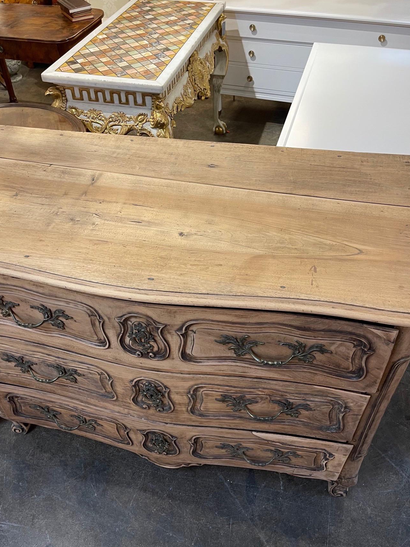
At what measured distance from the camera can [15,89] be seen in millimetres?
3770

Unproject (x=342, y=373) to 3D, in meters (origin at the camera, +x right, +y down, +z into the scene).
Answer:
(0.29, 0.21, 0.98)

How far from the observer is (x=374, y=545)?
137 cm

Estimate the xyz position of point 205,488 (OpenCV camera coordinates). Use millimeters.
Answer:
(2, 697, 1494)

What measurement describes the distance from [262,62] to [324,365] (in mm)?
2433

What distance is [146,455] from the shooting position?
1.42m

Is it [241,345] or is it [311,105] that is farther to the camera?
[311,105]

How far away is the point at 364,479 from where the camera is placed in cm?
151

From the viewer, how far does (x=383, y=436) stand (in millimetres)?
1627

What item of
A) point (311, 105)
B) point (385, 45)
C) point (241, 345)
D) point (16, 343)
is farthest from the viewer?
point (385, 45)

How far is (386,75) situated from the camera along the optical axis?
2092mm

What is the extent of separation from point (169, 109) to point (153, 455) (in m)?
1.41

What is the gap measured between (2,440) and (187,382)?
918 millimetres

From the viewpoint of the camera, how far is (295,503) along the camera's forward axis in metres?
1.45

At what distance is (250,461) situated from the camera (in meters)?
1.33

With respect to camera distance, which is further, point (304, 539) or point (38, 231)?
point (304, 539)

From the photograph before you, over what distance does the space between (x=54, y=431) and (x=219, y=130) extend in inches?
86.5

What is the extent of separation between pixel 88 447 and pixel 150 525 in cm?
35

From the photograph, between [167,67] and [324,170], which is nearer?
[324,170]

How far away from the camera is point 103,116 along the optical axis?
6.57 feet

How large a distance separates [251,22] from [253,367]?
2407mm

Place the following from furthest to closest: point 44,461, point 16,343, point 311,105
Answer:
point 311,105
point 44,461
point 16,343

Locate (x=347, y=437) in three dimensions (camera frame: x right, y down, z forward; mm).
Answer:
(355, 407, 1153)
